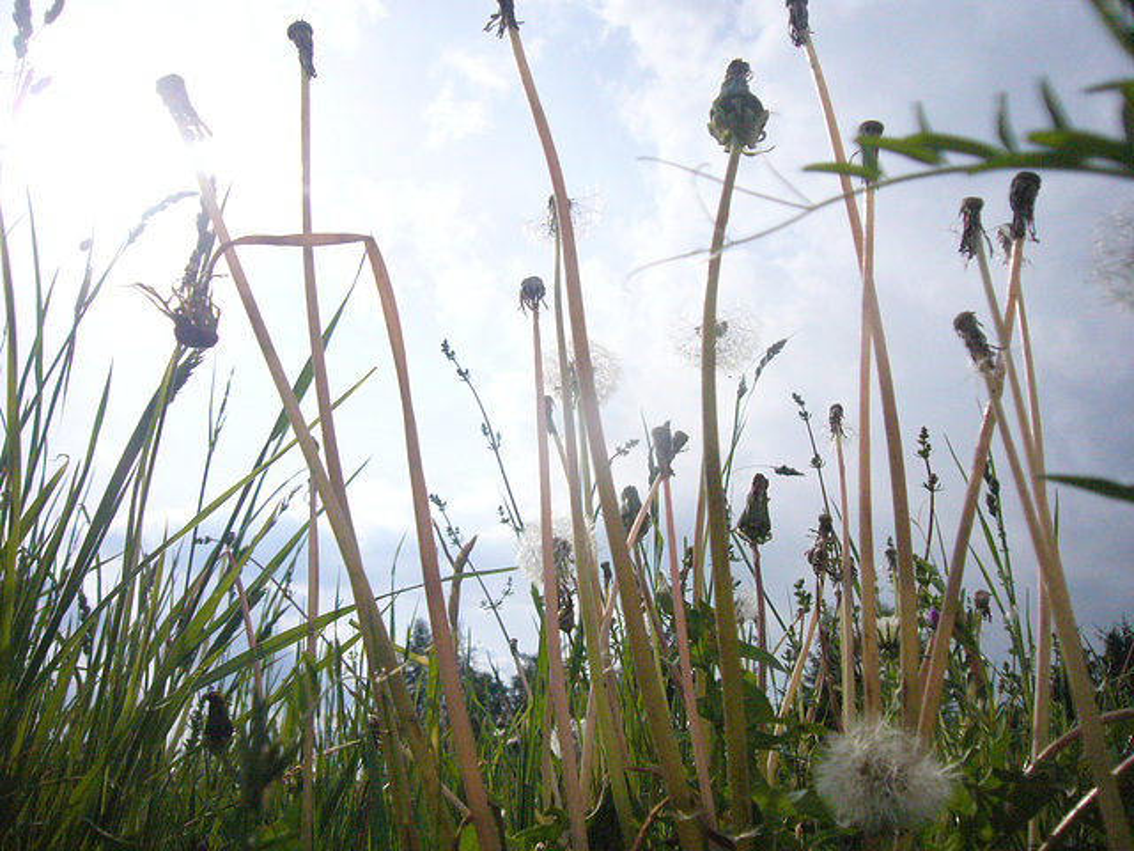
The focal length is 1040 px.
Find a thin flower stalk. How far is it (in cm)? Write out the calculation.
Pixel: (605, 486)
Edge pixels: (512, 25), (683, 848)
Size in the image = sqrt((683 - 512)^2 + (848 - 25)^2) = 841 px
Physical size ≈ 20.8 cm
Distance from the camera = focal length * physical size / size in the image = 1040 * 20.8 / 841 = 25.7 cm
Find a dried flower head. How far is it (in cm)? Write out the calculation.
Pixel: (192, 295)
Edge pixels: (188, 348), (202, 204)
Size in the image = sqrt((202 - 188)^2 + (348 - 204)^2) = 145 px
Physical size ≈ 3.8 cm
Distance from the camera = focal length * physical size / size in the image = 1040 * 3.8 / 145 = 27.3 cm
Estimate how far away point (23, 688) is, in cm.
29.8
